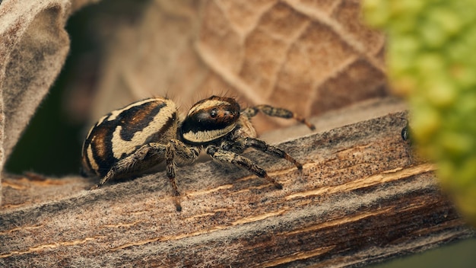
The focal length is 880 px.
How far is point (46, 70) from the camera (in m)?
0.037
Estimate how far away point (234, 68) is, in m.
0.043
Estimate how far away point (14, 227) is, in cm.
3.3
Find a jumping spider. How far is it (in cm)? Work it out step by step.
Position in the image: (176, 139)
Endpoints: (84, 146), (312, 126)
Size in pixels = sqrt((312 - 84)^2 + (146 - 126)^2) = 229 px
Actual size: about 1.0 cm
Distance from the camera = focal length * actual size / size in pixels = 880 * 1.0 / 229 = 3.8 cm
